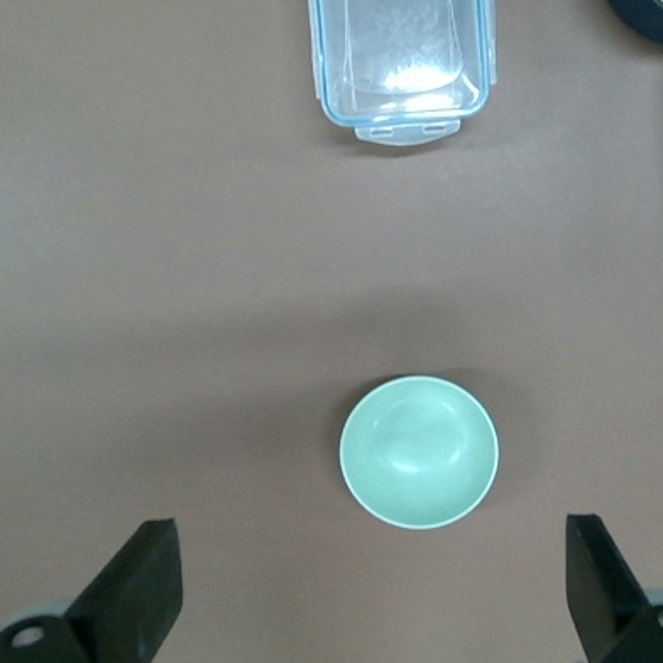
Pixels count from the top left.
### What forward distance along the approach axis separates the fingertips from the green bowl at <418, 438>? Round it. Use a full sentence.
Looking down the gripper's axis, the fingertips are behind the green bowl at <418, 438> by 17 in.

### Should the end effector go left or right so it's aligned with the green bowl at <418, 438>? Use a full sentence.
Measured against the claw, the green bowl at <418, 438> lies right.

